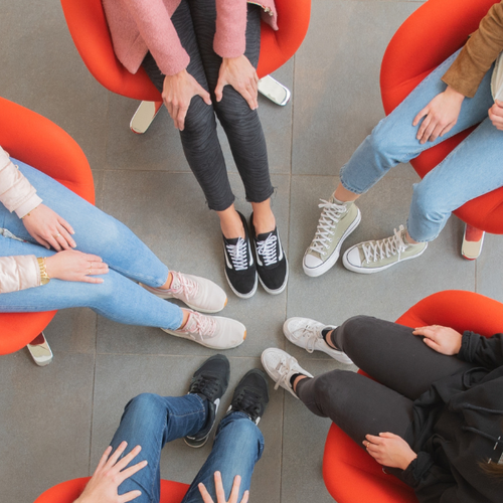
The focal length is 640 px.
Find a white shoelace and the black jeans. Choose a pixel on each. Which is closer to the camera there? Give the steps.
White shoelace: at (326, 225), depth ≈ 194.4 cm
Black jeans: at (389, 372), depth ≈ 154.7 cm
Comparison: 154.7 < 194.4
Answer: black jeans
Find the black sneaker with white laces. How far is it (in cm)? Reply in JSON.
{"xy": [210, 391], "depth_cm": 185.0}
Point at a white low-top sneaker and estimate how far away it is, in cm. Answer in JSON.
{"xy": [193, 293], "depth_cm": 190.6}
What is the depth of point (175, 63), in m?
1.528
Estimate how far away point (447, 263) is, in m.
1.988
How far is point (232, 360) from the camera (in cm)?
196.7
